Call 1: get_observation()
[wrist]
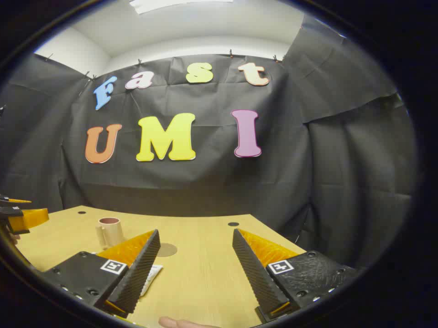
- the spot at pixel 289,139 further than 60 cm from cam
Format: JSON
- {"answer": true}
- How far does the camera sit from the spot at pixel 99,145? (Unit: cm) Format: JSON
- {"answer_cm": 72.9}
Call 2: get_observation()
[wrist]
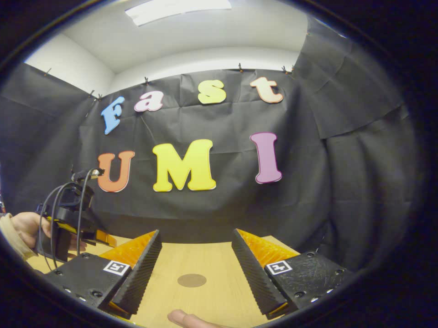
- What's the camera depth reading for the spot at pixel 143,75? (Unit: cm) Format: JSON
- {"answer_cm": 136.8}
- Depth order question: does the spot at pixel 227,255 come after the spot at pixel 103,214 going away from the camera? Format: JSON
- {"answer": false}
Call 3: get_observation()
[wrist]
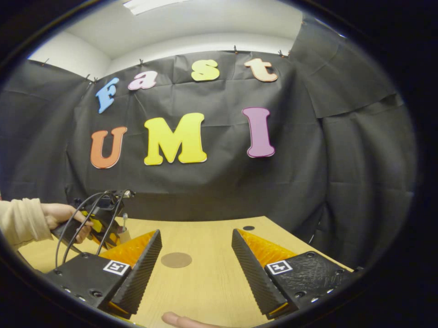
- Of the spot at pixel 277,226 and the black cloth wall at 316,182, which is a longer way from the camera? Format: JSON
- {"answer": "black cloth wall at 316,182"}
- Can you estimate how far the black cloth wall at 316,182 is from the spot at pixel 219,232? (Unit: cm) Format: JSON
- {"answer_cm": 61.0}
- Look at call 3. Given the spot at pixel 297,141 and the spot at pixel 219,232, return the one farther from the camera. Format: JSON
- {"answer": "spot at pixel 297,141"}
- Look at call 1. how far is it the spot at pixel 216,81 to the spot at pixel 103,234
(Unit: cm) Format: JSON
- {"answer_cm": 114.5}
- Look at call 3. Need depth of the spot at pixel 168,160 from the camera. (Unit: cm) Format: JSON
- {"answer_cm": 73.3}
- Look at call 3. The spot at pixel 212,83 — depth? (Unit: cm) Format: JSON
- {"answer_cm": 82.1}
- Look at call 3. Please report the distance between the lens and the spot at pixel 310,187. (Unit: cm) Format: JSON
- {"answer_cm": 69.2}
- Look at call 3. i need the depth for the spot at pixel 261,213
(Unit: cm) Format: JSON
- {"answer_cm": 72.2}
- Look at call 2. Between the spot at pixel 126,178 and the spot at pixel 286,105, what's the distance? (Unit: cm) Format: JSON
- {"answer_cm": 115.2}
